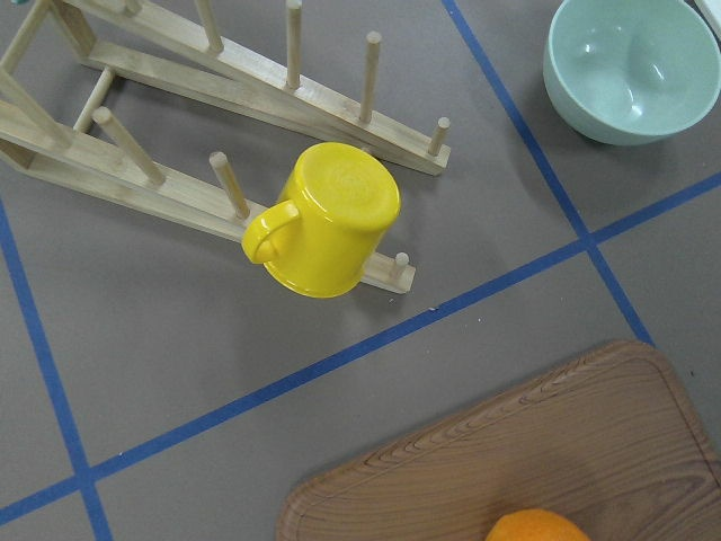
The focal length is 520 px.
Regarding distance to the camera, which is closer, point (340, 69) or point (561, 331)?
point (561, 331)

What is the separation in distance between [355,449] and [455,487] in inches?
2.81

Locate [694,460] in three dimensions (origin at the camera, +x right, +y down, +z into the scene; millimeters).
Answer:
(232, 130, 361)

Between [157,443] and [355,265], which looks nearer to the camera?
[355,265]

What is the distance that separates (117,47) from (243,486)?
34.0 centimetres

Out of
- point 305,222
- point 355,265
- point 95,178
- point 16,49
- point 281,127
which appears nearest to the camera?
point 305,222

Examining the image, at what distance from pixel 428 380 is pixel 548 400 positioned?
0.273 ft

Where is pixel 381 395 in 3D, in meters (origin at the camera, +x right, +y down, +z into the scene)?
(0.015, 0.087, 0.373)

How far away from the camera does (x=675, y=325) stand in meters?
0.396

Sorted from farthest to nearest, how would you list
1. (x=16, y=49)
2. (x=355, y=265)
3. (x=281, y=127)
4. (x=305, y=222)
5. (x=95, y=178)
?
(x=281, y=127) → (x=95, y=178) → (x=16, y=49) → (x=355, y=265) → (x=305, y=222)

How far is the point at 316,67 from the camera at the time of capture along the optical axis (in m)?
0.431

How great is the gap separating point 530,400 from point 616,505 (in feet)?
0.288

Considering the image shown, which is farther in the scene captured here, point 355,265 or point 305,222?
point 355,265

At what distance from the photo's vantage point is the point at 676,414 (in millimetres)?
367

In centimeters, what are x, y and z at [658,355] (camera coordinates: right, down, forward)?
(21.5, 6.0, 37.7)

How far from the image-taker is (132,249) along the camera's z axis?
38.7 cm

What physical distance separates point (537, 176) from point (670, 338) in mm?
159

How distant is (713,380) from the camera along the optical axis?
0.388 meters

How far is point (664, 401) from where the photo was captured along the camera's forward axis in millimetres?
369

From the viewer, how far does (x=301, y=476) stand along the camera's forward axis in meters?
0.357

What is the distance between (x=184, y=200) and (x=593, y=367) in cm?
30.3

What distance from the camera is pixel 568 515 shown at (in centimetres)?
34.7

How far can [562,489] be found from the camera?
35.0 centimetres
